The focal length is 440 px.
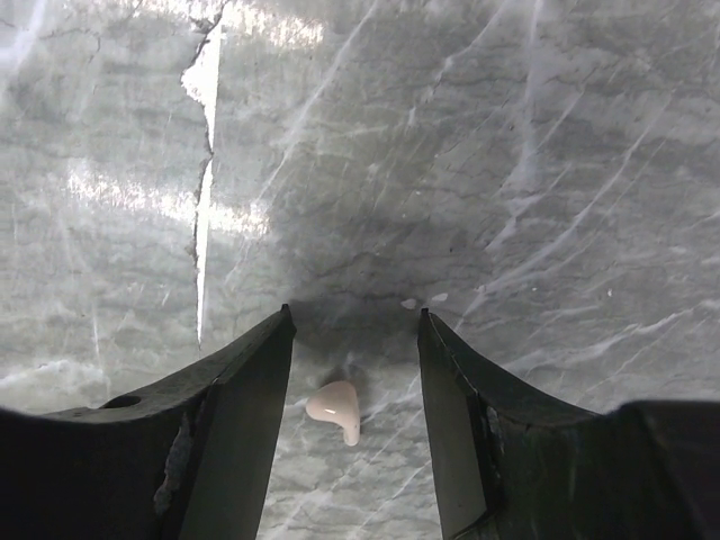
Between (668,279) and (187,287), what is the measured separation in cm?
15.9

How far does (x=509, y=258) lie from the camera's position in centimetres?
14.1

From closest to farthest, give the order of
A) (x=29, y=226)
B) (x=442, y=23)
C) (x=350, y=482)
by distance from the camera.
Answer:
(x=442, y=23) < (x=29, y=226) < (x=350, y=482)

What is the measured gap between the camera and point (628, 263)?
0.141m

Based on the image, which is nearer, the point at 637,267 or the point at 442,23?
the point at 442,23

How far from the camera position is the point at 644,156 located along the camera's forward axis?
0.128 meters

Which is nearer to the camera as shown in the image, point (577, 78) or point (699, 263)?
point (577, 78)

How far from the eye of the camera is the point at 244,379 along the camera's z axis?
0.317 feet

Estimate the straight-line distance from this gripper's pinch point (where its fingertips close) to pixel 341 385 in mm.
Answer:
26

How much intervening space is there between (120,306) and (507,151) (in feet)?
0.443

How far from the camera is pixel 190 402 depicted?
0.075 m

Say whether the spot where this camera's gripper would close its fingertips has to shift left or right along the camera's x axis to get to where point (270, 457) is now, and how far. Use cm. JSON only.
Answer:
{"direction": "left", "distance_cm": 2.1}

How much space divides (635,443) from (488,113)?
0.352 ft

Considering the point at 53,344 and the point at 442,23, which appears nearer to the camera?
the point at 442,23

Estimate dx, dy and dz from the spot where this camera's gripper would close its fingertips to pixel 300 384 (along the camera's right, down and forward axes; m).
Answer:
(-0.019, 0.024, 0.013)

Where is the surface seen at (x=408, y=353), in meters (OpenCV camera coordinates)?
(0.014, 0.030, 0.156)

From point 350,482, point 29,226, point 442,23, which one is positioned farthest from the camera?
point 350,482

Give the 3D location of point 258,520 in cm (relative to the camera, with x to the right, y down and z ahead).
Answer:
(-2.7, 6.3, 10.9)

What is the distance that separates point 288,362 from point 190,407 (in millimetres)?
73

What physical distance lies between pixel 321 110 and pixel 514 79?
0.054 meters

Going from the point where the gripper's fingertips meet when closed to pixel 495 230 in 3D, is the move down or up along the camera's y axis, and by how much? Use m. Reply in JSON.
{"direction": "up", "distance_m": 0.030}

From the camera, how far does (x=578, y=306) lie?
0.148 m

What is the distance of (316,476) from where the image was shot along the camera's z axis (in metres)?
0.182

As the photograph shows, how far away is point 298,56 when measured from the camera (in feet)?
0.386

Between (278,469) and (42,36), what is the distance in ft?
0.543

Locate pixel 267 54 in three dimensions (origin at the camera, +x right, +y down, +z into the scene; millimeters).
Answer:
(-27, -57, 118)

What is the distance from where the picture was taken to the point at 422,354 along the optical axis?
0.448 ft
